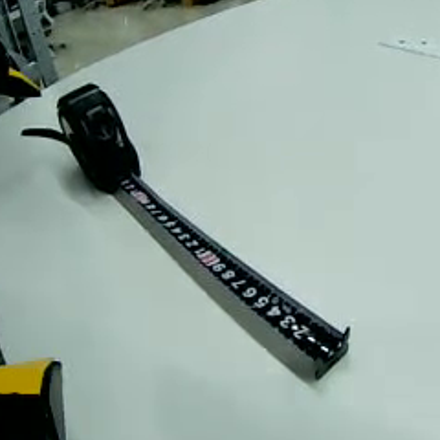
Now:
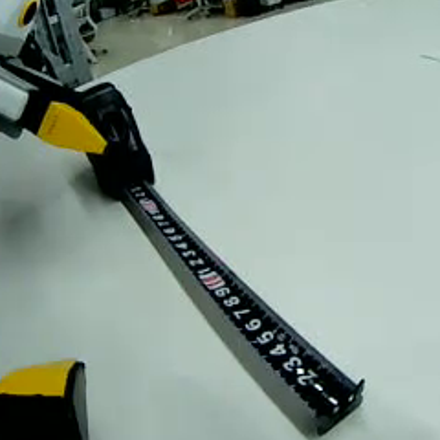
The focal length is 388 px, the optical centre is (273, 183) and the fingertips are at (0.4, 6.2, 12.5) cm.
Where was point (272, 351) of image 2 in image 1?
[269, 312]
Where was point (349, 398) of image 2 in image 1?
[338, 346]
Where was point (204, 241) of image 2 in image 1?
[195, 224]
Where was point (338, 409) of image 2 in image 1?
[330, 356]
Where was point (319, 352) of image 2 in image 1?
[310, 312]
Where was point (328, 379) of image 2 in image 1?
[319, 331]
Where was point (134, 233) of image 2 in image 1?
[128, 222]
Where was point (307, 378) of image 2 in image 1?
[301, 332]
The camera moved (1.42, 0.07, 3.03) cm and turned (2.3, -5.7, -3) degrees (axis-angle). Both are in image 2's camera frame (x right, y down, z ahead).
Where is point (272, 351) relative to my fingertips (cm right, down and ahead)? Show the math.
In image 1: (269, 312)
Lens distortion: large, but it has little effect on this depth
Corrected for the turn = (269, 312) rotated by (-2.3, 5.7, 3) degrees = (301, 331)
Shift in x = 301 - 272 = 29 px
Pixels from centre = 301 - 273 = 28 px
Depth = (focal length * move right - pixels from centre * move ahead) / shift = (388 * 1.42 - 28 * 3.03) / 29 = (550.96 - 84.84) / 29 = 466.12 / 29 = 16.1 cm
Right of the camera: about 0.0 cm
Down from the camera: about 7.5 cm
From the fingertips = (right, down, depth) - fingertips = (0.0, 7.5, 16.1) - (0.4, 6.2, 12.5) = (-0.4, 1.3, 3.6) cm
Between the fingers? no
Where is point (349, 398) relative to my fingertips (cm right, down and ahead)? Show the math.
In image 1: (338, 346)
Lens distortion: too large to triangulate
Depth: about 14.0 cm
Right of the camera: about 3.1 cm
Down from the camera: about 8.9 cm
From the fingertips = (right, down, depth) - fingertips = (3.1, 8.9, 14.0) - (0.4, 6.2, 12.5) = (2.7, 2.7, 1.5) cm
Between the fingers? no
